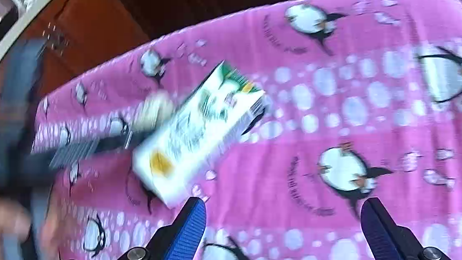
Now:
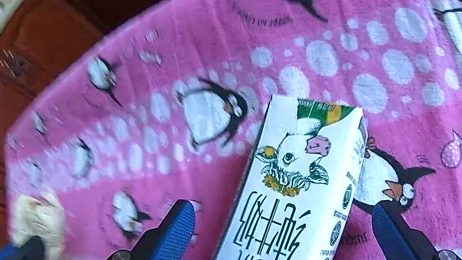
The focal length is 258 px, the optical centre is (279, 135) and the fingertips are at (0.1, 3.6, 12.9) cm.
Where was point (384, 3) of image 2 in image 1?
[377, 46]
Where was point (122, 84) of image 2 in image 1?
[169, 76]
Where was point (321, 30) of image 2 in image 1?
[327, 61]
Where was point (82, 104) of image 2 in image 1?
[128, 86]
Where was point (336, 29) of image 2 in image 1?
[339, 61]
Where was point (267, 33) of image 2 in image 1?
[289, 58]
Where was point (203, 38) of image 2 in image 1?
[240, 52]
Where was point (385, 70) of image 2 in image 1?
[369, 96]
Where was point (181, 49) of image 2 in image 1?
[222, 57]
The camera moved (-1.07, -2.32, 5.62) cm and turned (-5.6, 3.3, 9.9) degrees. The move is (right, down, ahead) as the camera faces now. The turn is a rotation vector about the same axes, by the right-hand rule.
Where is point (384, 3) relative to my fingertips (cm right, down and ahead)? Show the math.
Match in image 1: (377, 46)
Lens distortion: too large to triangulate
Estimated depth ≈ 13.9 cm
Right of the camera ≈ 6.7 cm
Down from the camera ≈ -8.5 cm
From the fingertips = (right, down, depth) − fingertips = (6.7, -8.5, 13.9) − (0.1, 3.6, 12.9) = (6.6, -12.1, 1.0) cm
Is that point where the fingertips would close? no
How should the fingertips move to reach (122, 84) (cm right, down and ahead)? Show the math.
Match in image 1: (169, 76)
Lens distortion: too large to triangulate
Estimated depth ≈ 20.2 cm
Right of the camera ≈ -14.4 cm
Down from the camera ≈ -4.7 cm
From the fingertips = (right, down, depth) − fingertips = (-14.4, -4.7, 20.2) − (0.1, 3.6, 12.9) = (-14.5, -8.3, 7.3) cm
Is that point where the fingertips would close? no
